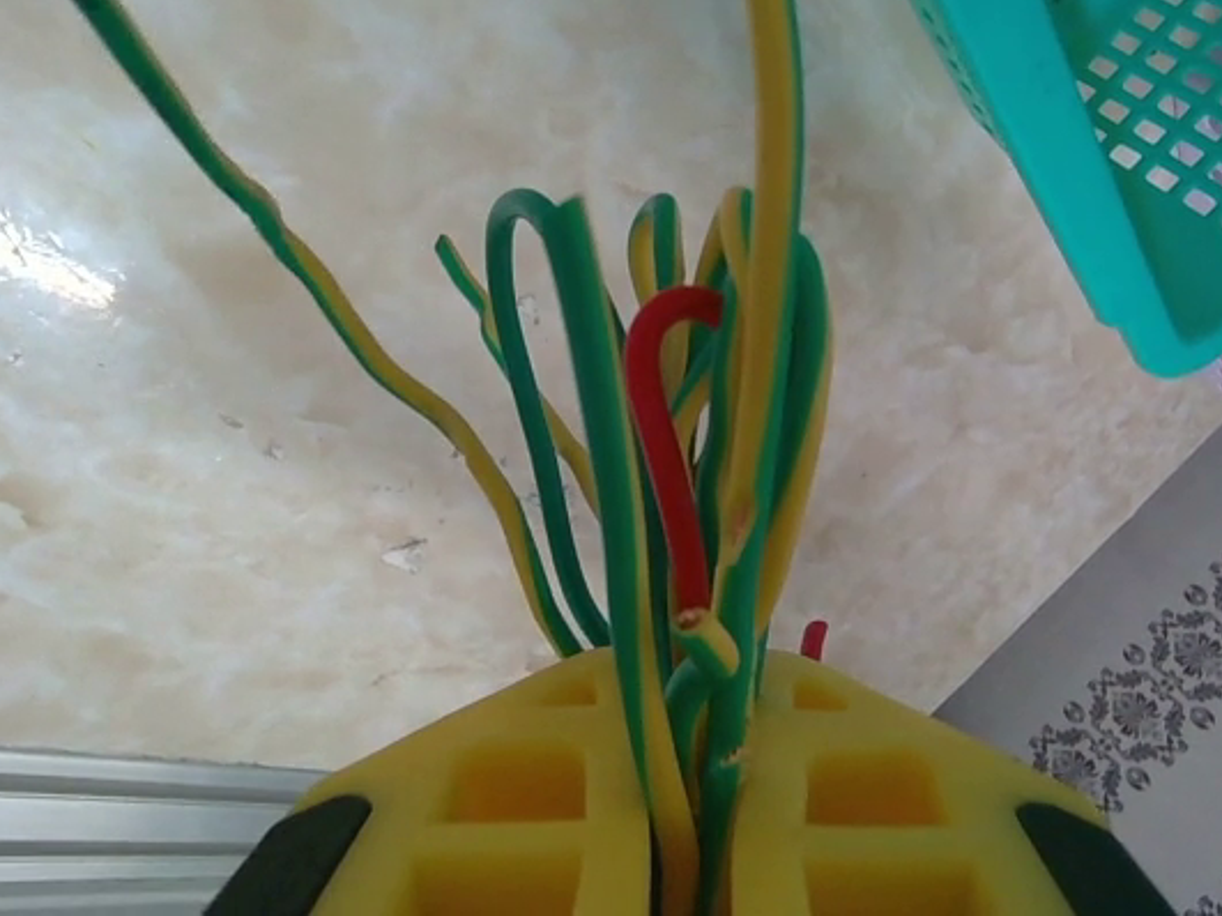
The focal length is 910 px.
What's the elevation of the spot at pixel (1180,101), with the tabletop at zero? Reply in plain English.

It's 4.5 centimetres up.

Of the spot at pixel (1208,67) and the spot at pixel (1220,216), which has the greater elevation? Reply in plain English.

It's the spot at pixel (1220,216).

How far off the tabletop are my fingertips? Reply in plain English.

The drop is 16.9 centimetres.

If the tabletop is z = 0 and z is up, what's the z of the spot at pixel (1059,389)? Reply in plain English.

Its height is 0.0 centimetres.

